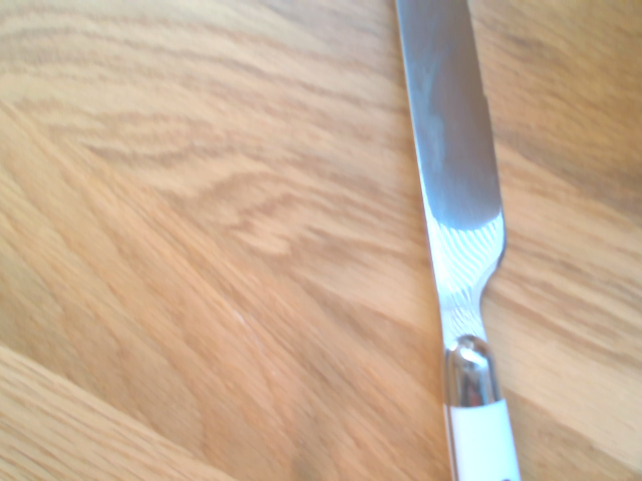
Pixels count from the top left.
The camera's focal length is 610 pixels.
What's the camera's distance to the knife at x=456, y=200?
=> 142 millimetres.
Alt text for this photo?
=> A table knife with a silver blade and a white handle lies on a wood-grain surface.
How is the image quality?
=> The photo is brightly lit but soft and somewhat blurry.
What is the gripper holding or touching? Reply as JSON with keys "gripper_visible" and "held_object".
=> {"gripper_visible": false, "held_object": null}
